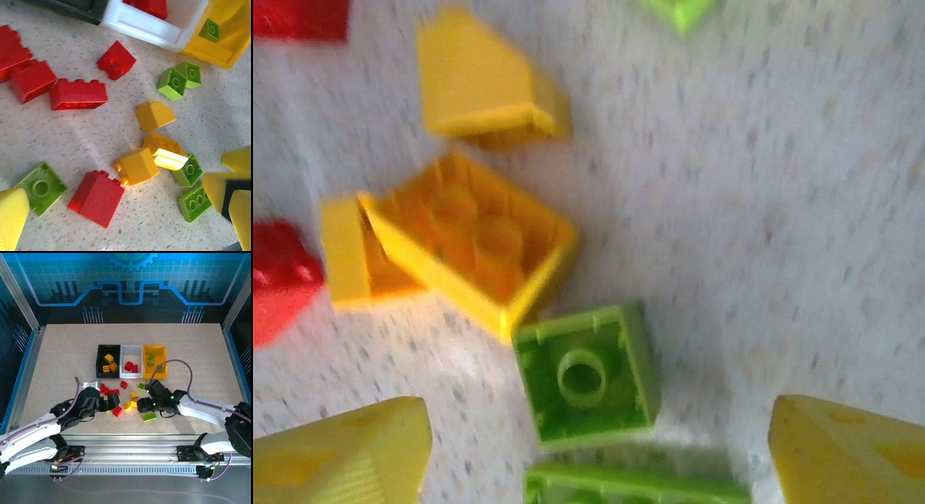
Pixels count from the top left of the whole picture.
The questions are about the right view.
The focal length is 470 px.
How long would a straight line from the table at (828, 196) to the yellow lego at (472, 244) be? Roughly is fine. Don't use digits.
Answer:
Four inches
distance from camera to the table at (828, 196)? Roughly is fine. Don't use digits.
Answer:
Five inches
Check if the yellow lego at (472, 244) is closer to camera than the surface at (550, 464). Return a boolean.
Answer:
True
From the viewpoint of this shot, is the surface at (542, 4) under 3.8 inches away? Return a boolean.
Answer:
False
